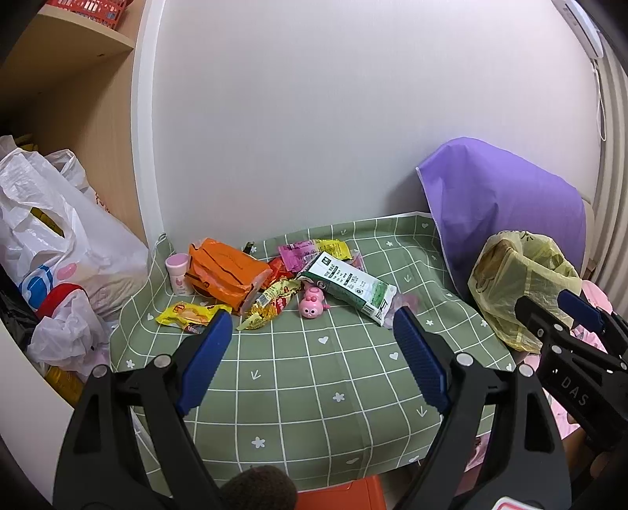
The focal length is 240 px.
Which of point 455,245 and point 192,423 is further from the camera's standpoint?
point 455,245

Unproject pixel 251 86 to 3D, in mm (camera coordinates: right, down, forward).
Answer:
(-111, -300, 351)

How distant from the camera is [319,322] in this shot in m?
0.365

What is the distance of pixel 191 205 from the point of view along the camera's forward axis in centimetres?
43.7

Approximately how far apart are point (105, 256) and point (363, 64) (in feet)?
1.776

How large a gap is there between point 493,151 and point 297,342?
2.041 feet

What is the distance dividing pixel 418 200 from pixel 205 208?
0.474m

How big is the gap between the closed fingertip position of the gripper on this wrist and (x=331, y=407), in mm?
181

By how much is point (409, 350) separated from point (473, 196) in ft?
1.603

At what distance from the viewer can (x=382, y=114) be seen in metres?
0.414

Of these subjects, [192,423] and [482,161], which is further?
[482,161]

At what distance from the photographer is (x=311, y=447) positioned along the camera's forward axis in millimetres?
189

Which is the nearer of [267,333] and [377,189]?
[267,333]

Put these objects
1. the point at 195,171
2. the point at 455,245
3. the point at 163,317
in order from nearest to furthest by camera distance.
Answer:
the point at 163,317 < the point at 195,171 < the point at 455,245

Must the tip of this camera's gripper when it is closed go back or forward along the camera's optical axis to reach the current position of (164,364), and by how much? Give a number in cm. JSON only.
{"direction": "back", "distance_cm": 6.7}

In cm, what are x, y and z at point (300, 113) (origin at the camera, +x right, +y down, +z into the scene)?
(-2.3, -25.8, 39.3)

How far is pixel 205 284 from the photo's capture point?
0.341m

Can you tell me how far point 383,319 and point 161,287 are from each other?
38.4 centimetres

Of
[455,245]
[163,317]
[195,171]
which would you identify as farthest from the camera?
[455,245]

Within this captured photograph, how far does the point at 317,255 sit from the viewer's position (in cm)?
42.5

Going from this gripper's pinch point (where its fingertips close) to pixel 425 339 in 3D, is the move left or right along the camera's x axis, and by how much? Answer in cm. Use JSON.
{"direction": "right", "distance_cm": 4.4}

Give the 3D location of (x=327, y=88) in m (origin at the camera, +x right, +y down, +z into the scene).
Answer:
(0.027, -0.308, 0.375)

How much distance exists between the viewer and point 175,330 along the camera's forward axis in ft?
1.042

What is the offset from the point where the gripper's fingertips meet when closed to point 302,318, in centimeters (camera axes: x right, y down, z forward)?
(-1.5, 7.0, 24.1)

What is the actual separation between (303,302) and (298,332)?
0.046 meters

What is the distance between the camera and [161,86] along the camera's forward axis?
0.306 m

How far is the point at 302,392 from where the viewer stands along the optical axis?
0.255 m
